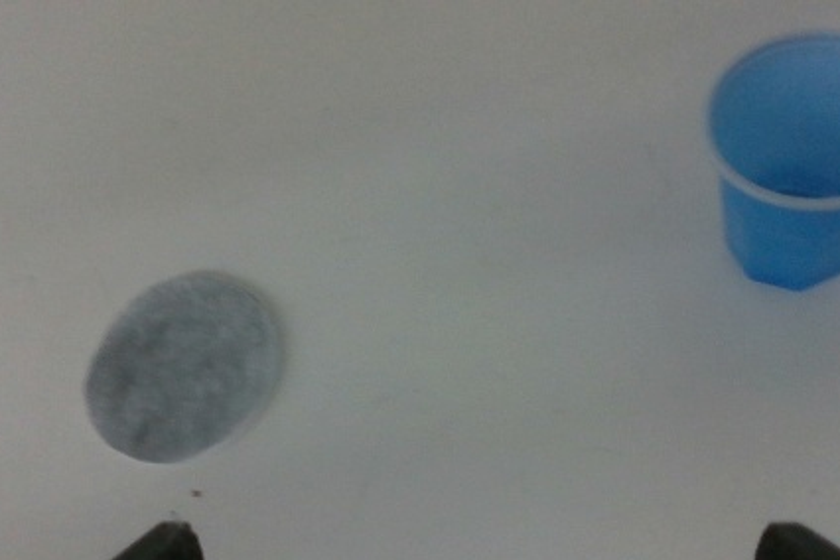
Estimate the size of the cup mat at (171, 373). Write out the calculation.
Physical span: about 9.4 cm
Edge pixels: (93, 426), (273, 305)
Span in the image = sqrt((273 - 93)^2 + (426 - 305)^2) = 217 px
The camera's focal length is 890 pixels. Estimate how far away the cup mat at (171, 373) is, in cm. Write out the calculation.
Depth = focal length * physical span / span in the image = 890 * 9.4 / 217 = 38.6 cm
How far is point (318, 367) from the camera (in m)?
0.379
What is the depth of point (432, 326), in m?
0.375
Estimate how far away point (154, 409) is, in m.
0.387
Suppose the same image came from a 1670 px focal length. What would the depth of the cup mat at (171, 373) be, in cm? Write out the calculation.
Depth = focal length * physical span / span in the image = 1670 * 9.4 / 217 = 72.3 cm
